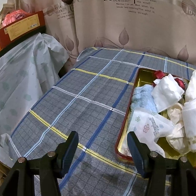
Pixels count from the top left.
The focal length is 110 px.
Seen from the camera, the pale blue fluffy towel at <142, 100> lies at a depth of 198mm.
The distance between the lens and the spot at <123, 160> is 161mm.
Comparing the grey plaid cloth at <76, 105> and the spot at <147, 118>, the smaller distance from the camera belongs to the spot at <147, 118>.
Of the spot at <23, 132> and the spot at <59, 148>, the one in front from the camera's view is the spot at <59, 148>.
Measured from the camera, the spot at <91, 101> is 269mm away.
